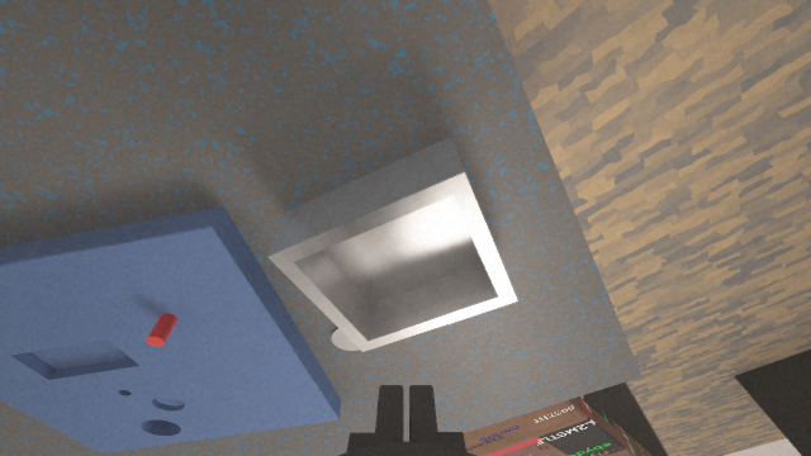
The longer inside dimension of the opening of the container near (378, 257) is 63 millimetres.
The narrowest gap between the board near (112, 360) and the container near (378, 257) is 23 millimetres.
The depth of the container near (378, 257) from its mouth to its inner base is 22 millimetres.
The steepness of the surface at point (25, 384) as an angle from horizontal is 0°.
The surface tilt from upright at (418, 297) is 0°.
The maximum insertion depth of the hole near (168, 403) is 3 millimetres.
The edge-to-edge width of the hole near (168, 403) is 18 millimetres.
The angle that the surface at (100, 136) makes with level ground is 0°.
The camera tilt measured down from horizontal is 52°.
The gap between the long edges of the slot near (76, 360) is 24 millimetres.
